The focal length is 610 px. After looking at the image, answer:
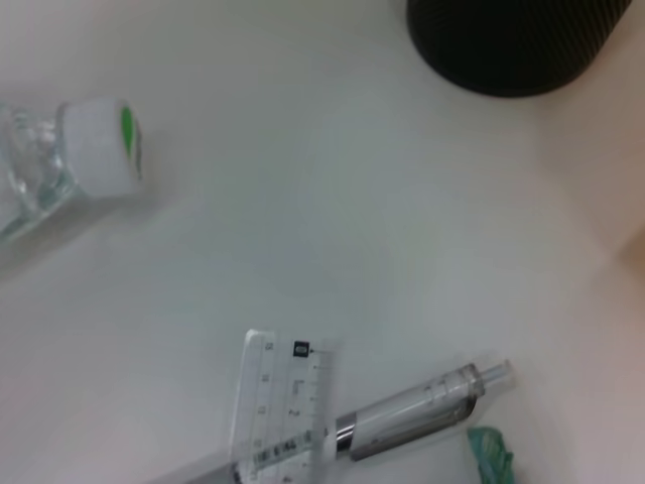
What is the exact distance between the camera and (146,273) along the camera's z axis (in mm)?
226

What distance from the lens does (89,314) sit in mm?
223

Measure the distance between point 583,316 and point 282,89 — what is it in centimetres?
14.1

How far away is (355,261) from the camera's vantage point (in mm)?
224

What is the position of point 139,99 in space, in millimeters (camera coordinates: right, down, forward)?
(-76, -58, 246)

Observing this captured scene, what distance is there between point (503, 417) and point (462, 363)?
0.072ft

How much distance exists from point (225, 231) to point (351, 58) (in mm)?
86

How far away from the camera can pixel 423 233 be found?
226 mm

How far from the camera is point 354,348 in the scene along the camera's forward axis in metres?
0.215

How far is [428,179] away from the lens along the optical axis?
0.231 meters

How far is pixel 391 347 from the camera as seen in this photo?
0.215 m

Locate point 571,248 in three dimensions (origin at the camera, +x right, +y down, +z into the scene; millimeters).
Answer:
(87, 2, 221)

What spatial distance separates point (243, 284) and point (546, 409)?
0.372 ft

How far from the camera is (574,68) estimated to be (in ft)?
0.748

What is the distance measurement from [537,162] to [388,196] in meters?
0.057

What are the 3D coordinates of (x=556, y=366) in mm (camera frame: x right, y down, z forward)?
(78, 42, 211)

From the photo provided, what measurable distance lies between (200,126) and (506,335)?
0.460 feet

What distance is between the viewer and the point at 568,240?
0.222 metres
